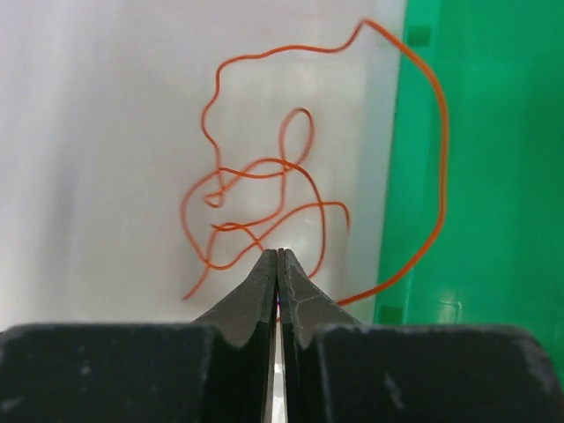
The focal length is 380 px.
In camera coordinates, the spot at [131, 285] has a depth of 23 centimetres.
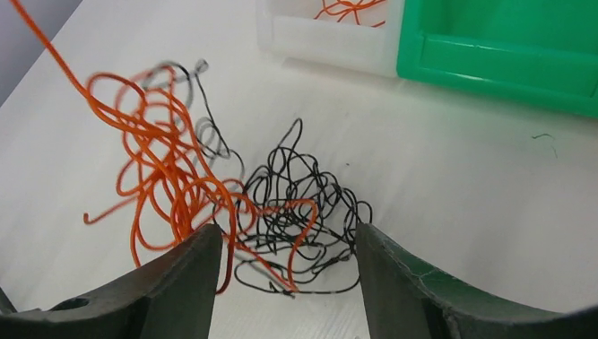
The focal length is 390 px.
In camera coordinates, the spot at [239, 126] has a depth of 33 centimetres.
